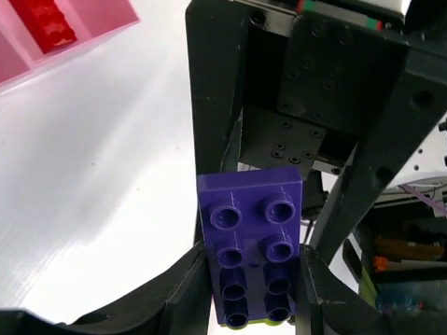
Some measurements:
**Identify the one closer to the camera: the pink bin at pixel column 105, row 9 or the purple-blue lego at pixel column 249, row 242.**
The purple-blue lego

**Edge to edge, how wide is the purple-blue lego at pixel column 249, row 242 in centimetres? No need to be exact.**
3 cm

